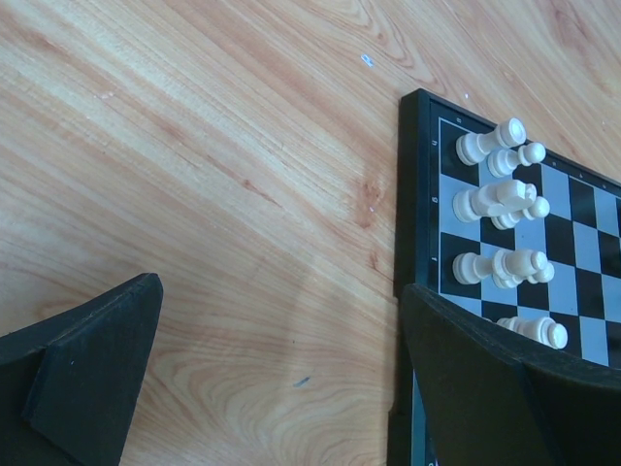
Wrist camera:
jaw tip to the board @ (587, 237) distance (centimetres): 25.0
